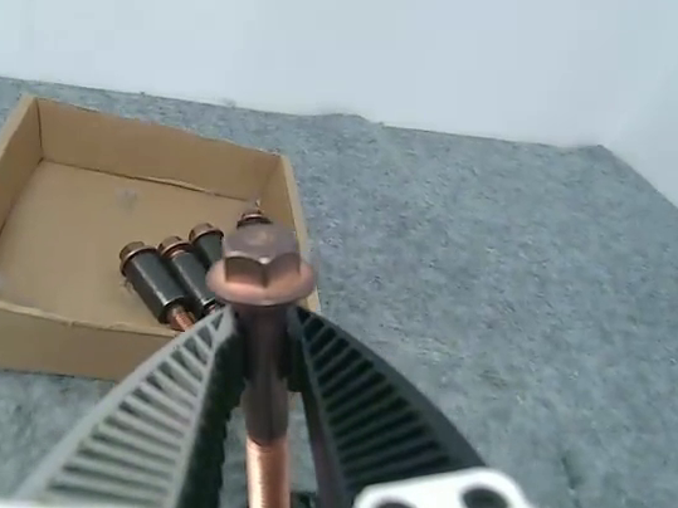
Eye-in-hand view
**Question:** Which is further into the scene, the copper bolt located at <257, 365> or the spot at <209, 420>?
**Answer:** The copper bolt located at <257, 365> lies farther out.

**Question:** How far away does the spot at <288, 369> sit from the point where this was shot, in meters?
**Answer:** 0.120 m or so.

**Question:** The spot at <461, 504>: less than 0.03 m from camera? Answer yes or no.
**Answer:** no

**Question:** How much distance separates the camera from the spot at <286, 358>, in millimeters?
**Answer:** 118 mm, roughly.

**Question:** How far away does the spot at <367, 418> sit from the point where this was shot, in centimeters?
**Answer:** The depth is 9.2 cm.

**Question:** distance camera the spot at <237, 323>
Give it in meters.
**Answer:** Somewhere near 0.114 m.

